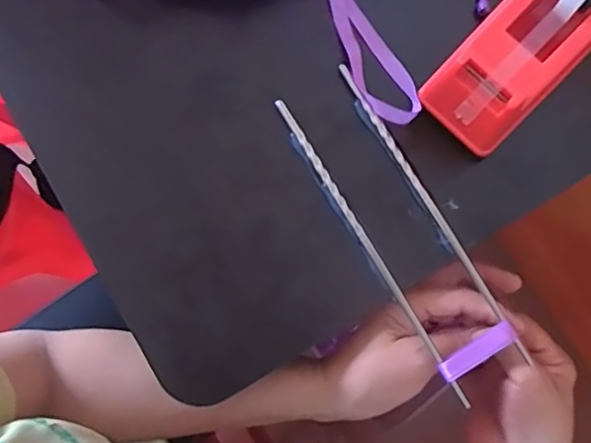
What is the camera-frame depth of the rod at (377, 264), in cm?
37.8
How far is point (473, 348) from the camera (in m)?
0.36
